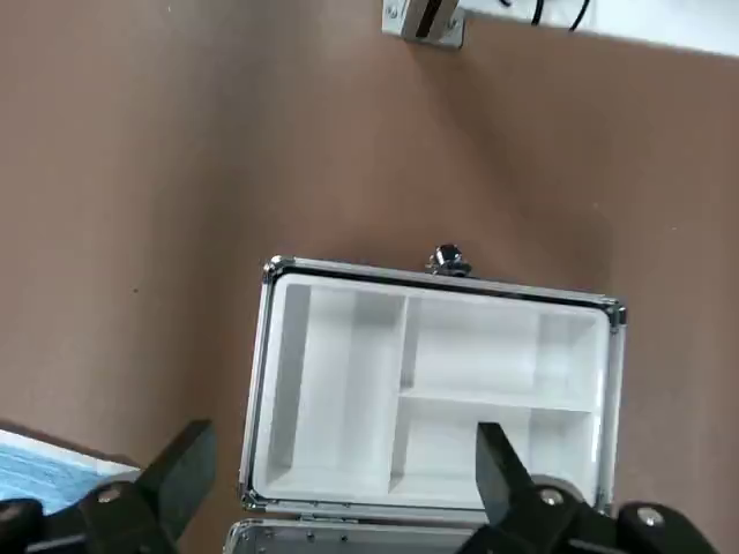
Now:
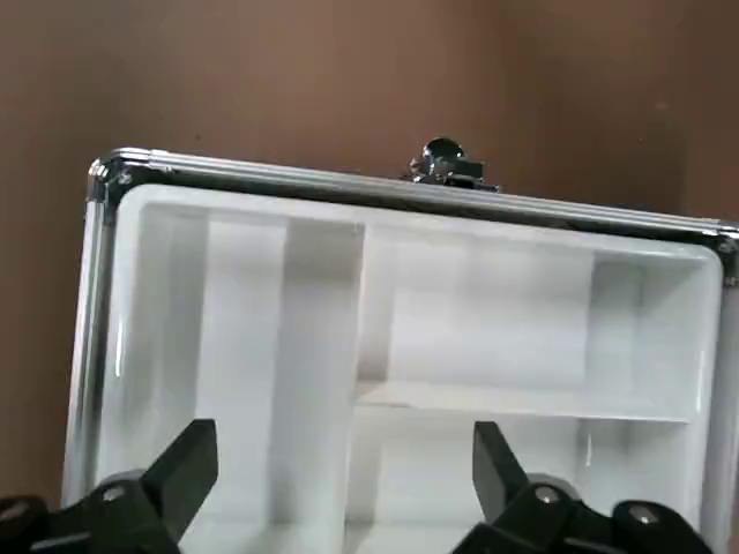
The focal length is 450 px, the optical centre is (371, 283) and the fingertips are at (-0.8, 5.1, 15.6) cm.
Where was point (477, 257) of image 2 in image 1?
[469, 314]
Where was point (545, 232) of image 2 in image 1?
[508, 301]
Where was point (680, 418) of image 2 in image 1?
[588, 409]
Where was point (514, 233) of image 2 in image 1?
[490, 301]
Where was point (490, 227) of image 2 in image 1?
[476, 298]
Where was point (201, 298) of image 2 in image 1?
[306, 331]
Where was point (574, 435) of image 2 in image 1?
[529, 419]
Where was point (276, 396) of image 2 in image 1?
[347, 393]
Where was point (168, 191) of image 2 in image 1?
[299, 277]
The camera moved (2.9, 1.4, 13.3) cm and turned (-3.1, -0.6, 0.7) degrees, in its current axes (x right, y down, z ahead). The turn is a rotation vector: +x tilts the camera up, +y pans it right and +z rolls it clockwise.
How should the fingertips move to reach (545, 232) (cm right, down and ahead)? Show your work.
Same point in image 1: (508, 301)
Lens distortion: small
Without the rotation = (508, 301) rotated by (3.1, 0.6, -0.7) degrees = (513, 275)
Disparity in y = 275 - 232 = 43 px
Pixels from centre = 275 - 283 = -8 px
Depth = (focal length * move down - pixels from centre * move ahead) / disparity = (450 * 1.4 - (-8) * 13.3) / 43 = (630 - (-106.4)) / 43 = 736.4 / 43 = 17.1 cm
Right of the camera = (x - centre x) * depth / focal length = (545 - 371) * 17.1 / 450 = 6.6 cm
Down from the camera = (y - centre y) * depth / focal length = (232 - 283) * 17.1 / 450 = -1.9 cm
From the fingertips = (right, down, depth) - fingertips = (6.6, -1.9, 17.1) - (-0.8, 5.1, 15.6) = (7.4, -7.0, 1.5) cm
Between the fingers? no
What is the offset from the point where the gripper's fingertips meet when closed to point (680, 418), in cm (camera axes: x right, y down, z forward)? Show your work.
Same point in image 1: (588, 409)
Lens distortion: small
Without the rotation = (588, 409) rotated by (3.1, 0.6, -0.7) degrees = (592, 381)
Disparity in x = 592 - 680 = -88 px
Pixels from centre = 592 - 371 = 221 px
Depth = (focal length * move right - pixels from centre * move ahead) / disparity = (450 * 2.9 - 221 * 13.3) / (-88) = (1305 - 2939.3) / (-88) = -1634.3 / (-88) = 18.6 cm
Right of the camera ~ 13.0 cm
Down from the camera ~ 5.7 cm
From the fingertips = (right, down, depth) - fingertips = (13.0, 5.7, 18.6) - (-0.8, 5.1, 15.6) = (13.8, 0.6, 3.0) cm
Between the fingers? no
